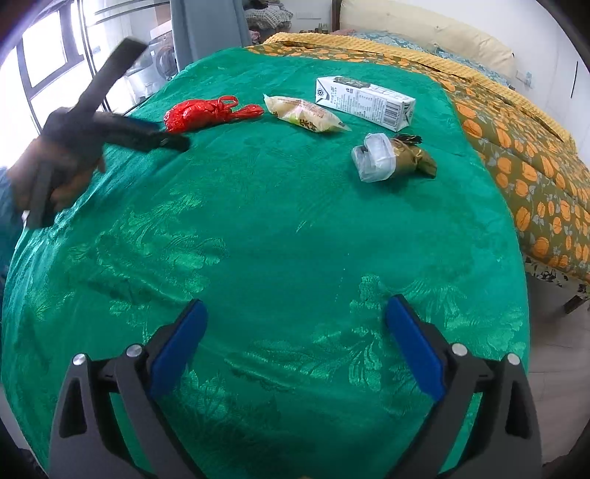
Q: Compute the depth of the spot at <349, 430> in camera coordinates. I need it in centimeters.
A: 7.1
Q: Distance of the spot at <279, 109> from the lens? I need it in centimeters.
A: 21.9
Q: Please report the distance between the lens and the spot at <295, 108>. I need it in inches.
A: 8.1
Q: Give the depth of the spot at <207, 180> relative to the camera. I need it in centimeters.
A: 17.2
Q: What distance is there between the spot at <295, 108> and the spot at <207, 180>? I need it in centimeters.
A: 12.0
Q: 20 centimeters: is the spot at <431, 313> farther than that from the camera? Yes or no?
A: no
